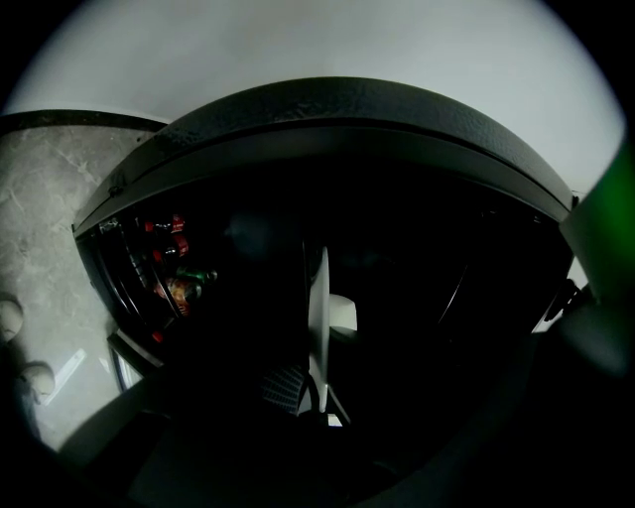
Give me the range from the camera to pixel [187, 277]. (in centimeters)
Around 31.8 cm.
